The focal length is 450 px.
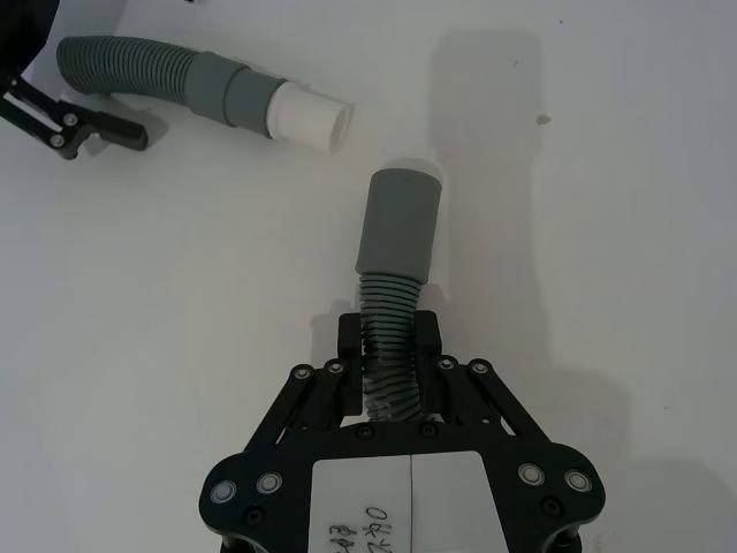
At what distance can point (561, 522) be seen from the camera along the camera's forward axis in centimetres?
9.5

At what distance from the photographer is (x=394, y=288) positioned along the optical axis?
0.557 feet

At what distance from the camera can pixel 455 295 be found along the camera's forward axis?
0.180m

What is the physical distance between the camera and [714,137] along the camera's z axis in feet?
0.575

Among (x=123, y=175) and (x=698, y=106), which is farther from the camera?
(x=123, y=175)

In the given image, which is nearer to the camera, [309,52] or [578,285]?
[578,285]

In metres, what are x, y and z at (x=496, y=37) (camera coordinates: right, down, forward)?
(0.056, -0.105, 0.198)

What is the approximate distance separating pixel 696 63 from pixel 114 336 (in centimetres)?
27.4

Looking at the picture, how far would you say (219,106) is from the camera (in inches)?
7.62

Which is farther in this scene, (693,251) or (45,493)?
(45,493)

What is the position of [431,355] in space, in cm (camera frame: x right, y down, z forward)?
(2.1, 2.8, 16.0)

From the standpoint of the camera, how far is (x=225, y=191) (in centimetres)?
20.5

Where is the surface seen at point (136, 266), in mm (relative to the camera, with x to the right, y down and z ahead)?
(-107, -4, 206)

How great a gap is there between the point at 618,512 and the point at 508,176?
5.06 inches

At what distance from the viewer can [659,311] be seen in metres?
0.165

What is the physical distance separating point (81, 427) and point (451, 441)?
0.175m

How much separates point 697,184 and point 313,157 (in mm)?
155

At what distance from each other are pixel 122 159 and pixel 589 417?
9.11 inches

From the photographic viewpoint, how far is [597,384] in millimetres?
163

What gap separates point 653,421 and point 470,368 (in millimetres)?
68

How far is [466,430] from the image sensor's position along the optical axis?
4.60 inches
